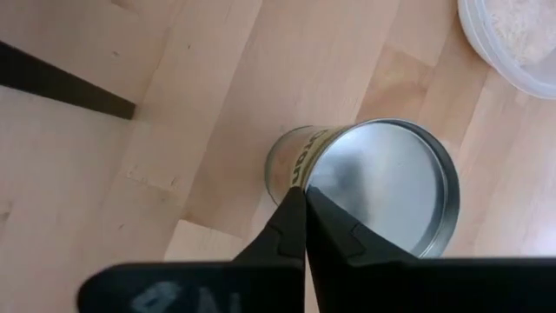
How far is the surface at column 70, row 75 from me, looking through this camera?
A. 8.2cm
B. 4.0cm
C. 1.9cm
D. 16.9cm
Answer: D. 16.9cm
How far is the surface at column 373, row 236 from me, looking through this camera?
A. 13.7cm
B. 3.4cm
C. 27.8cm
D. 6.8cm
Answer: D. 6.8cm
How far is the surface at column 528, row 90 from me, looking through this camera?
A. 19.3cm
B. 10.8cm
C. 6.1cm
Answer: A. 19.3cm
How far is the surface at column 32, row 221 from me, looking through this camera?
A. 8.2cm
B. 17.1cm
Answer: B. 17.1cm
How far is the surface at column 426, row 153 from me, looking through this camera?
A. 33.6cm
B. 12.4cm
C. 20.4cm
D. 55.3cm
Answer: B. 12.4cm
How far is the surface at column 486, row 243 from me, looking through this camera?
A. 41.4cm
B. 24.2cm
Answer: B. 24.2cm
